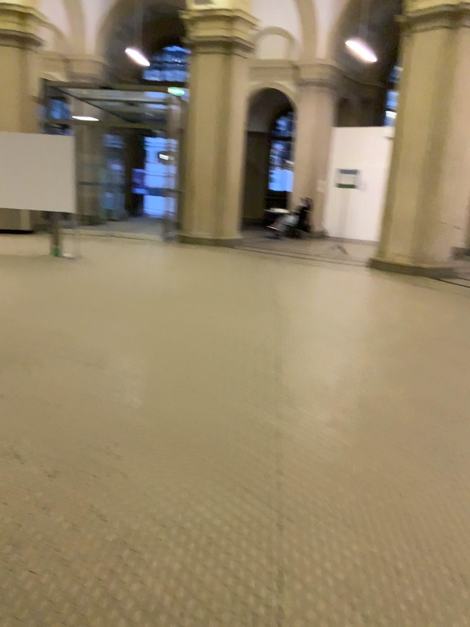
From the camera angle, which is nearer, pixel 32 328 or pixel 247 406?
pixel 247 406

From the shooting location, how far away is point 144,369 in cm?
380

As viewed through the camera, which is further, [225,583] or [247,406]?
[247,406]

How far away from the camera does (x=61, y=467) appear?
245cm

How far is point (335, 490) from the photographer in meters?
2.40

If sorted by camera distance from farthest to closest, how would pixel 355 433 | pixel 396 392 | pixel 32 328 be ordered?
pixel 32 328, pixel 396 392, pixel 355 433

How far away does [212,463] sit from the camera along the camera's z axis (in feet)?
8.44

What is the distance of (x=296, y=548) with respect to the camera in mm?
1998

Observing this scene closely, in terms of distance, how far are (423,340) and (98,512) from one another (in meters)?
3.66

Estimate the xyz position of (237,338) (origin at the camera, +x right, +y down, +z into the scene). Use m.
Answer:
(0.03, 0.28, 4.69)

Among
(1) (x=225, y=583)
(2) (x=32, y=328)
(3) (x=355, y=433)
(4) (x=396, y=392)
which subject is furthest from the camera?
(2) (x=32, y=328)

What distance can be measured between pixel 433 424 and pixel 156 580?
2024 millimetres

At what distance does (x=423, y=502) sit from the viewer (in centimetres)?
235

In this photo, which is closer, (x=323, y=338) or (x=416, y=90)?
(x=416, y=90)

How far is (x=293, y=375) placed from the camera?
3.87 meters

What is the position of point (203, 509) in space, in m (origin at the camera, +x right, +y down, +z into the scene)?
(-0.13, 0.85, 2.19)

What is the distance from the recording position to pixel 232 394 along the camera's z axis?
3453 millimetres

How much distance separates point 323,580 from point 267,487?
0.58m

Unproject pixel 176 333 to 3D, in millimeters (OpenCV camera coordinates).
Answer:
(-524, 240, 4723)

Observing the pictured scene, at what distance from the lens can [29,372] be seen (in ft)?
11.8

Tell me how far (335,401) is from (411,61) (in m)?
2.14

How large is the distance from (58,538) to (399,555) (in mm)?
1295

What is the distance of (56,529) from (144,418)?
40.7 inches
